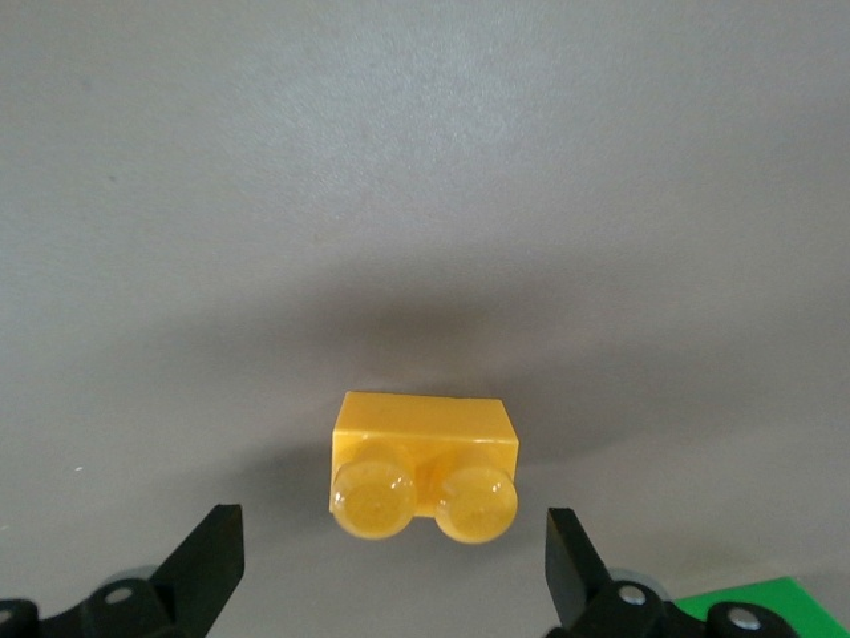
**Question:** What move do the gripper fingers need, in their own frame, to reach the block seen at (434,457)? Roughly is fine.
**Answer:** right 1cm, up 2cm and forward 1cm

